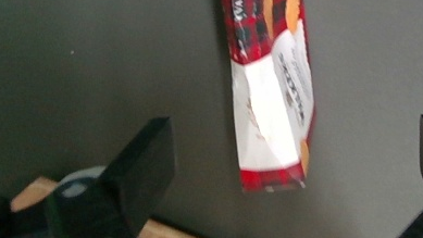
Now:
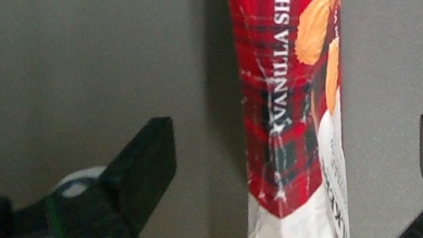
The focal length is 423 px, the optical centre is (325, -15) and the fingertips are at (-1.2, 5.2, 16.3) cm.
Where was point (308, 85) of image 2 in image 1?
out of view
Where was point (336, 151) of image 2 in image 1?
[298, 58]
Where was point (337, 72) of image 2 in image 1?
[298, 9]
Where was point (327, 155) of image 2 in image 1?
[288, 56]
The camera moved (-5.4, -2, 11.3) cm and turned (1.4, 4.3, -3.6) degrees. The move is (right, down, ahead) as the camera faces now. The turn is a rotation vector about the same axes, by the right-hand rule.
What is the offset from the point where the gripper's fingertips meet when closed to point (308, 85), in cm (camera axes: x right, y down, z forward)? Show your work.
In image 1: out of view, so can't triangulate
Depth by eye ~ 12.8 cm
Right of the camera = (x - centre x) * depth / focal length = (308 - 325) * 12.8 / 423 = -0.5 cm
Down from the camera = (y - centre y) * depth / focal length = (85 - (-15)) * 12.8 / 423 = 3.0 cm
From the fingertips = (right, down, depth) - fingertips = (-0.5, 3.0, 12.8) - (-1.2, 5.2, 16.3) = (0.7, -2.2, -3.5) cm
Between the fingers? no
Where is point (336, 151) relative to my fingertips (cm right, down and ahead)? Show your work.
In image 1: (298, 58)
Lens distortion: small
Corrected for the turn = (298, 58) rotated by (-1.4, -4.3, 3.6) degrees = (261, 66)
Shift in y = 66 - 151 = -85 px
Pixels from centre = 66 - (-15) = 81 px
Depth = (focal length * move down - pixels from centre * move ahead) / shift = (423 * (-2) - 81 * 11.3) / (-85) = (-846 - 915.3) / (-85) = -1761.3 / (-85) = 20.7 cm
Right of the camera = (x - centre x) * depth / focal length = (336 - 325) * 20.7 / 423 = 0.5 cm
Down from the camera = (y - centre y) * depth / focal length = (151 - (-15)) * 20.7 / 423 = 8.1 cm
From the fingertips = (right, down, depth) - fingertips = (0.5, 8.1, 20.7) - (-1.2, 5.2, 16.3) = (1.7, 2.9, 4.4) cm
Between the fingers? no
